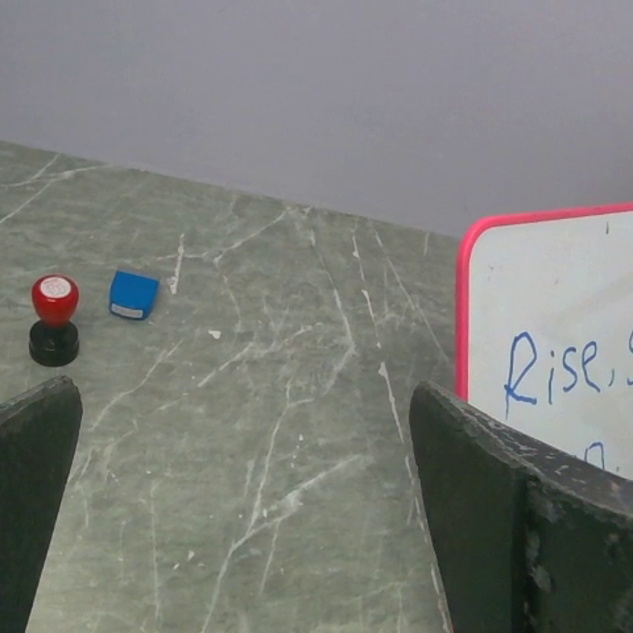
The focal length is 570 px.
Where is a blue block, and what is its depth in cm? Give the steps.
Pixel: (135, 289)
Edge pixels: (109, 290), (155, 302)
Apparent size = √((155 − 109)² + (302 − 290)²) = 48 px
Actual size ≈ 4.5 cm
Distance from the camera = focal length × actual size ÷ apparent size = 570 × 4.5 ÷ 48 = 53.4 cm
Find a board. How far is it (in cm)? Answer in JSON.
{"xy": [612, 293], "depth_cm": 38.6}
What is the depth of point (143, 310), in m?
0.540
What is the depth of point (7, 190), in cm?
63.4
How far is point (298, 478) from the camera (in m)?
0.471
